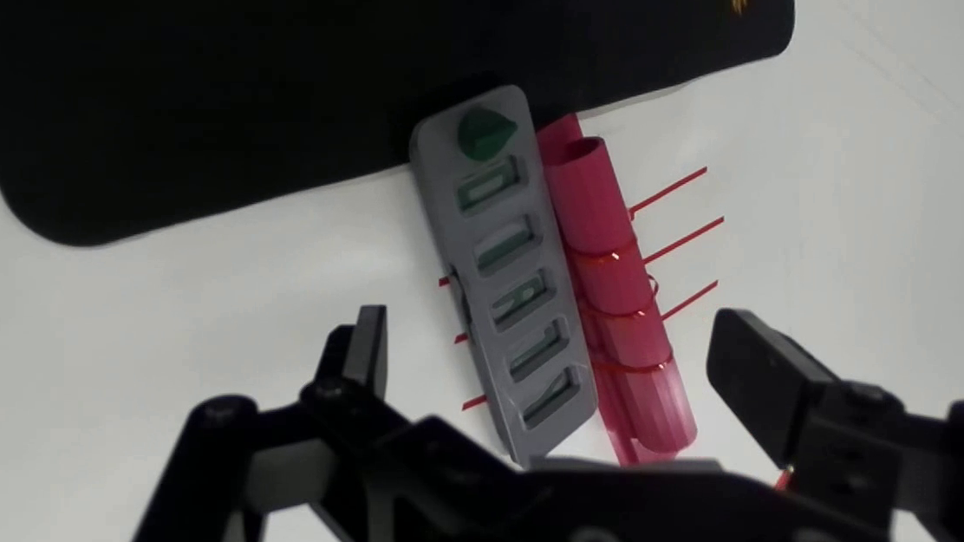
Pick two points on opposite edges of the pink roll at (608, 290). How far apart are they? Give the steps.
True span ≈ 3.1 cm
Endpoints: (578, 299), (651, 278)
Span in pixels = √((651 - 578)² + (299 - 278)²) = 76 px
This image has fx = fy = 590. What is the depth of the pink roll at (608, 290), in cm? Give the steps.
Depth = focal length × true span / span in pixels = 590 × 3.1 / 76 = 24.1 cm
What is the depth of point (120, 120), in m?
0.16
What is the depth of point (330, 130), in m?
0.19
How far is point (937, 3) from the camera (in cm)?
42.5
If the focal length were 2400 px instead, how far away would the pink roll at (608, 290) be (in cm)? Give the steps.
Depth = focal length × true span / span in pixels = 2400 × 3.1 / 76 = 97.9 cm
